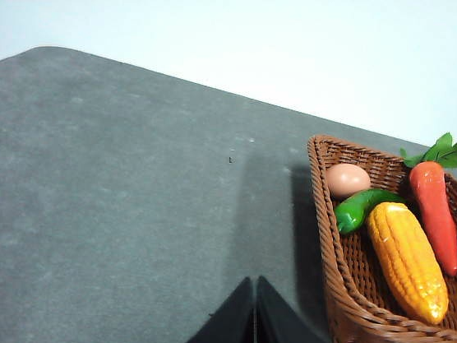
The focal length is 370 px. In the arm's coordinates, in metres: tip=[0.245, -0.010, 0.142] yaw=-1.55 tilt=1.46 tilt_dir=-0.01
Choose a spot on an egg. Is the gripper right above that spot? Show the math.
Egg: pixel (348, 179)
Going straight down, the gripper lands: below the image
Gap right in the image ≈ 0.126 m
Gap up in the image ≈ 0.292 m
Image right, in the arm's axes = (cos(yaw), sin(yaw)) = (cos(-1.55), sin(-1.55)) = (0.021, -1.000)
Image up, in the arm's axes = (-sin(yaw), cos(yaw)) = (1.000, 0.021)
Move = gap right * image right + gap up * image up = 0.126 * (0.021, -1.000) + 0.292 * (1.000, 0.021) = (0.295, -0.120) m
Goal = tip + move = (0.245, -0.010) + (0.295, -0.120) = (0.540, -0.130) m
Distance to move = sqrt(0.295^2 + (-0.120)^2) = 0.318 m
Lined up (within 0.02 m)? 0.318 >= 0.02, so no
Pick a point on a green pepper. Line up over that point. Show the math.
Green pepper: pixel (352, 212)
Going straight down, the gripper lands: below the image
Gap right in the image ≈ 0.115 m
Gap up in the image ≈ 0.221 m
Image right, in the arm's axes = (cos(yaw), sin(yaw)) = (cos(-1.55), sin(-1.55)) = (0.021, -1.000)
Image up, in the arm's axes = (-sin(yaw), cos(yaw)) = (1.000, 0.021)
Move = gap right * image right + gap up * image up = 0.115 * (0.021, -1.000) + 0.221 * (1.000, 0.021) = (0.223, -0.110) m
Goal = tip + move = (0.245, -0.010) + (0.223, -0.110) = (0.468, -0.120) m
Distance to move = sqrt(0.223^2 + (-0.110)^2) = 0.249 m
Lined up before moving (within 0.02 m)? 0.249 >= 0.02, so no
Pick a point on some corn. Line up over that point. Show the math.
Corn: pixel (412, 272)
Going straight down, the gripper lands: below the image
Gap right in the image ≈ 0.143 m
Gap up in the image ≈ 0.136 m
Image right, in the arm's axes = (cos(yaw), sin(yaw)) = (cos(-1.55), sin(-1.55)) = (0.021, -1.000)
Image up, in the arm's axes = (-sin(yaw), cos(yaw)) = (1.000, 0.021)
Move = gap right * image right + gap up * image up = 0.143 * (0.021, -1.000) + 0.136 * (1.000, 0.021) = (0.139, -0.140) m
Goal = tip + move = (0.245, -0.010) + (0.139, -0.140) = (0.384, -0.150) m
Distance to move = sqrt(0.139^2 + (-0.140)^2) = 0.197 m
Lined up before moving (within 0.02 m)? 0.197 >= 0.02, so no
